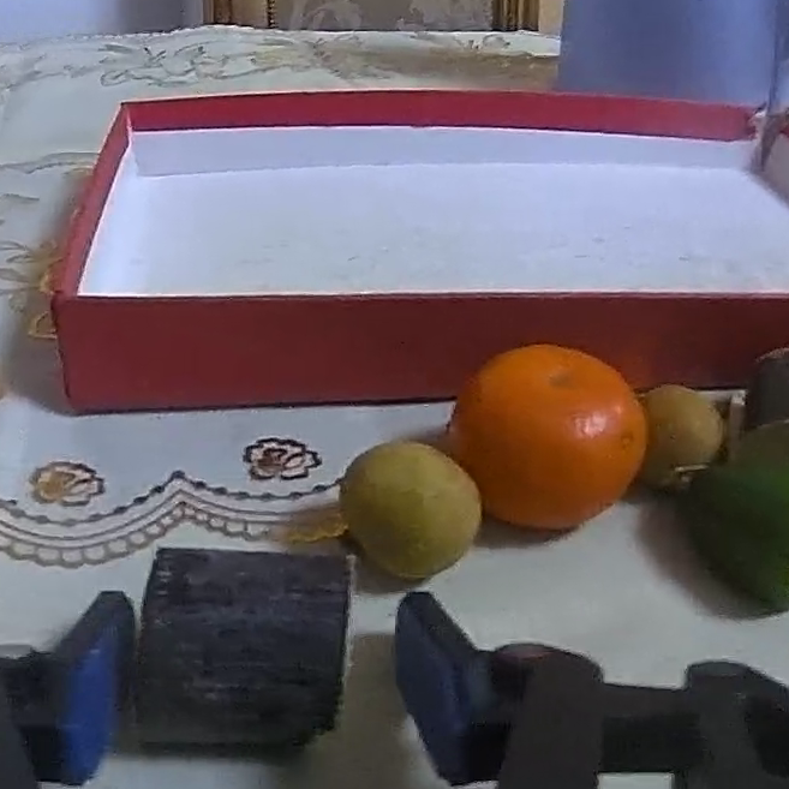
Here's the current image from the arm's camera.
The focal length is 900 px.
Should the green fruit seen at (411,506) go down or up in the frame in order to reach the box seen at (270,245)?
up

Keeping the orange seen at (550,430) where it is, which way must the green fruit seen at (411,506) be moved to reach it, right or left?
right

The orange seen at (550,430) doesn't move. Which way, right or left, does the box seen at (270,245) need to travel in the image to reach it?
right

So the gripper opens to 4 centimetres. Is the green fruit seen at (411,506) narrow enough for it?
Yes.

Which is it for the orange seen at (550,430) to reach the box seen at (270,245): farther from the camera, or closer to it?
farther

If the robot picked up the box seen at (270,245) and set it down at the green fruit seen at (411,506), would the object move farther from the camera or closer to the camera?
closer

If you start at the box seen at (270,245) and move toward the orange seen at (550,430) in the picture, do you go down or up?
down

